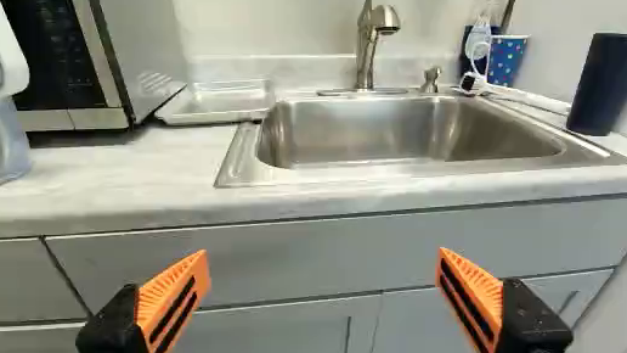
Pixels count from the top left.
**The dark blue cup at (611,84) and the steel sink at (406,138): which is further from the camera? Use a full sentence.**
Looking at the dark blue cup at (611,84) and the steel sink at (406,138), the one further back is the steel sink.

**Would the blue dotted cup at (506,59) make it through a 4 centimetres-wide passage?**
No.

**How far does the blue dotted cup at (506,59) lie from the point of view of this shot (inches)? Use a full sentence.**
The blue dotted cup at (506,59) has a depth from the camera of 29.3 inches.

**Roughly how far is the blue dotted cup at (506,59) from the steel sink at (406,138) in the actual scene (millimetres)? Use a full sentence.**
Between the blue dotted cup at (506,59) and the steel sink at (406,138), the distance is 313 millimetres.

